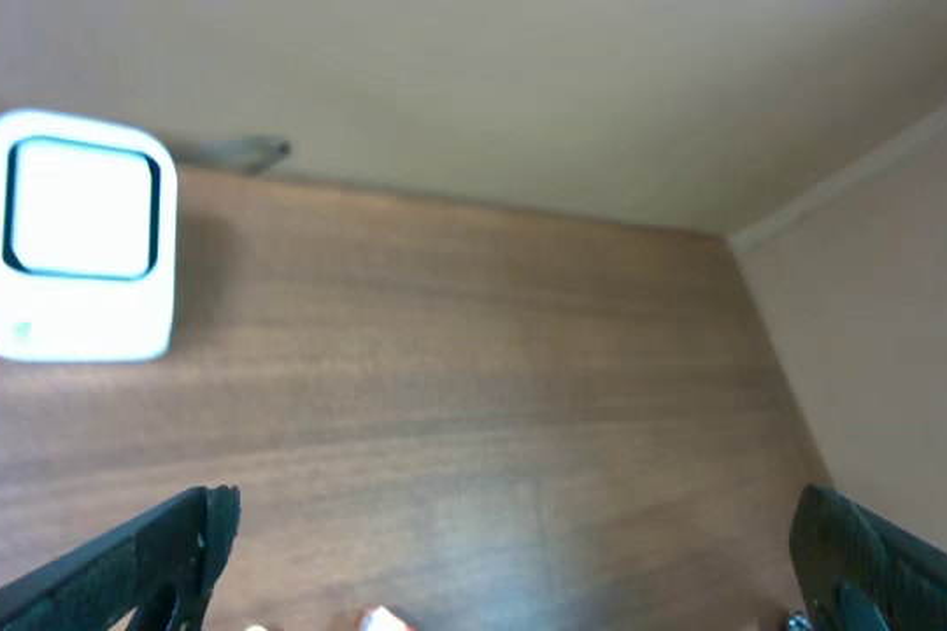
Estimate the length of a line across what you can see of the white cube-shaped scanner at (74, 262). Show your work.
True size: about 14.3 cm
Edges: (71, 360), (80, 118)
Size in pixels = sqrt((80 - 71)^2 + (360 - 118)^2) = 242 px
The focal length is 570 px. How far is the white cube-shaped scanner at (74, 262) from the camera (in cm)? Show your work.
Depth = focal length * true size / size in pixels = 570 * 14.3 / 242 = 33.7 cm
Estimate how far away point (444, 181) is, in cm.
56.0
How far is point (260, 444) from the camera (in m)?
0.39
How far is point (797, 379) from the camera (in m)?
0.77
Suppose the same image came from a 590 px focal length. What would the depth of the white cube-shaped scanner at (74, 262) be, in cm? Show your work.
Depth = focal length * true size / size in pixels = 590 * 14.3 / 242 = 34.9 cm
